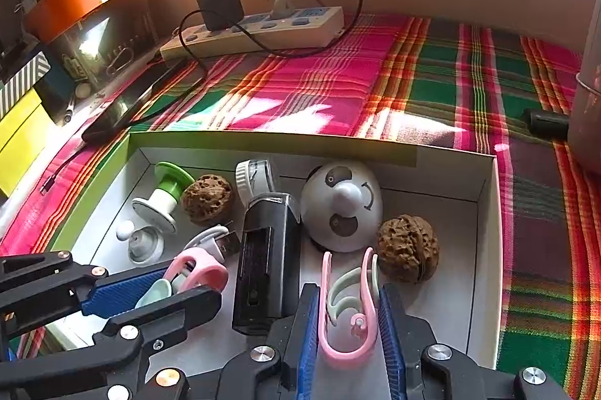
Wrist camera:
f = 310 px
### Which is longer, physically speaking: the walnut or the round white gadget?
round white gadget

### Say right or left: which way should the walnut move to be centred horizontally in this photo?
left

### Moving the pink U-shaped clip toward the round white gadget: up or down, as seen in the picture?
up

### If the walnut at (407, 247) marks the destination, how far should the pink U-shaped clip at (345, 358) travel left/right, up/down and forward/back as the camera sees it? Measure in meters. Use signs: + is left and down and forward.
(-0.025, -0.037, 0.022)

